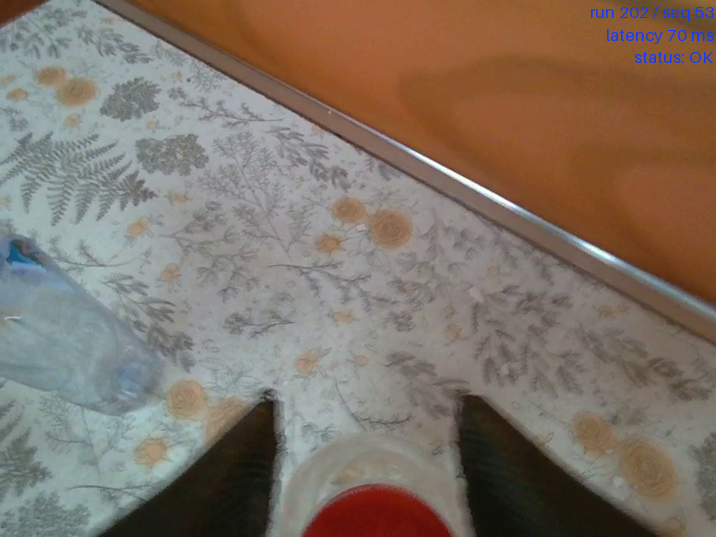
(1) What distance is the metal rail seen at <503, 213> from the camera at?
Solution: Roughly 40cm.
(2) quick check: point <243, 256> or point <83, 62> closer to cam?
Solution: Going with point <243, 256>.
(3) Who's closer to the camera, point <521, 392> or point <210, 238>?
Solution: Point <521, 392>.
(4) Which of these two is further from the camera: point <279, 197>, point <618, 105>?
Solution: Probably point <279, 197>.
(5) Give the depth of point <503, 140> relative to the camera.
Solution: Looks like 38cm.
